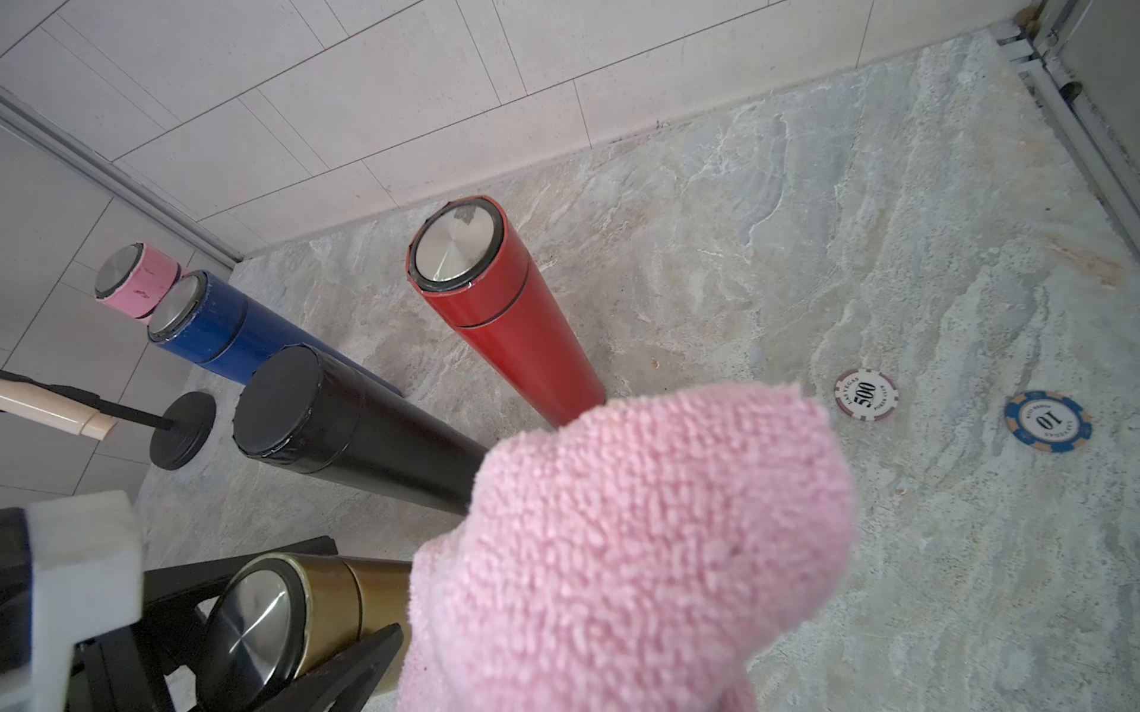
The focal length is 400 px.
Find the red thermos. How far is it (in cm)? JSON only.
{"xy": [506, 321], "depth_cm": 23.1}
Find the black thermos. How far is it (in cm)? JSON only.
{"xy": [345, 431], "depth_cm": 22.4}
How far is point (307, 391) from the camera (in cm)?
21.4
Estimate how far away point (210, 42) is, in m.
0.459
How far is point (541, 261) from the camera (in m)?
0.504
